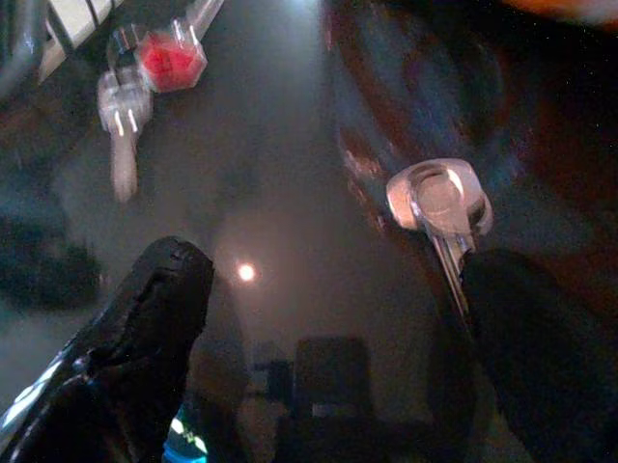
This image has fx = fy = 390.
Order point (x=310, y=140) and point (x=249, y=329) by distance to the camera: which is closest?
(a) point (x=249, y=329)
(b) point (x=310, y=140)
(a) point (x=249, y=329)

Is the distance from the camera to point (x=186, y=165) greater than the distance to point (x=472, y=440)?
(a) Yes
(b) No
(a) Yes

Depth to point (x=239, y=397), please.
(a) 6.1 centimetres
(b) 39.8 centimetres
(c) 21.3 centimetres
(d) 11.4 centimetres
(d) 11.4 centimetres

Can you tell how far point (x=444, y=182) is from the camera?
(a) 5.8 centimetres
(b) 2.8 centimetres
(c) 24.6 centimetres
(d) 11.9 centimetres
(d) 11.9 centimetres

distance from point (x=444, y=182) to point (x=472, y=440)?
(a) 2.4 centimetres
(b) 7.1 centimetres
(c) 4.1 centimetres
(b) 7.1 centimetres

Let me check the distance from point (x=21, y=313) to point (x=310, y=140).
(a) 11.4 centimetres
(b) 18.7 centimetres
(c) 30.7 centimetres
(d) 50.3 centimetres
(a) 11.4 centimetres

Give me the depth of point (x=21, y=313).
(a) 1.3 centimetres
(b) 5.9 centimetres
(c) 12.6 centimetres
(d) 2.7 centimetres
(c) 12.6 centimetres

